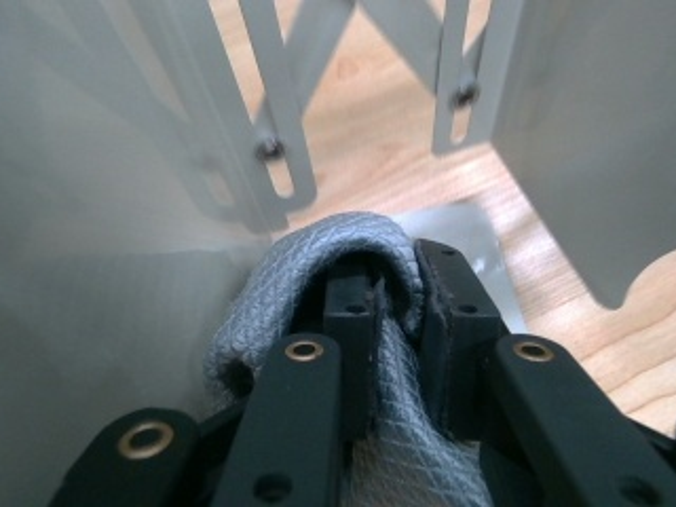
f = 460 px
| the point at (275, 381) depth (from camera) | 6.5 centimeters |
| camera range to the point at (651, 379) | 14.4 centimeters |
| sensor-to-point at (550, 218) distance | 16.9 centimeters |
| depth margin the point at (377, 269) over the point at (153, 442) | 3.8 centimeters |
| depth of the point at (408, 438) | 8.0 centimeters |
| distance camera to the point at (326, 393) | 6.2 centimeters |
